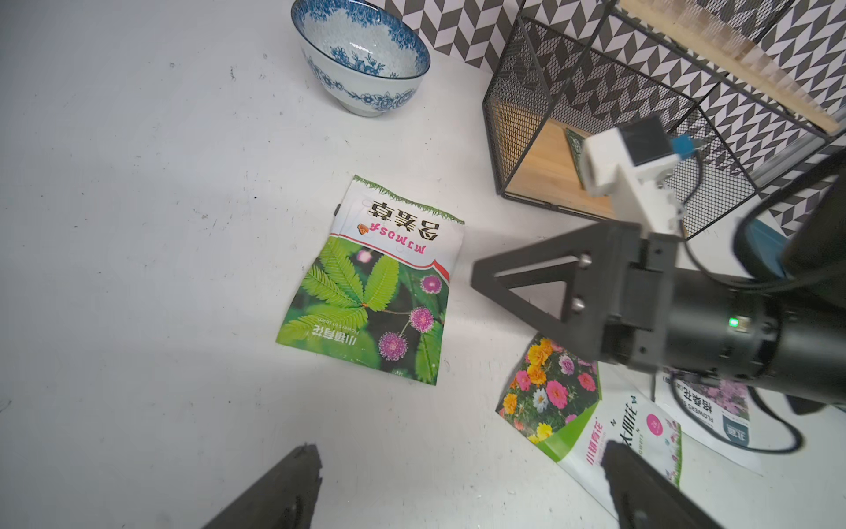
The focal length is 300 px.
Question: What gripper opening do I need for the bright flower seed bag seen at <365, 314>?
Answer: Roughly 10.3 cm.

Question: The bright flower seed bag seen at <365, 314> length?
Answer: Roughly 14.5 cm.

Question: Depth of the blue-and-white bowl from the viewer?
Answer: Roughly 31.2 cm.

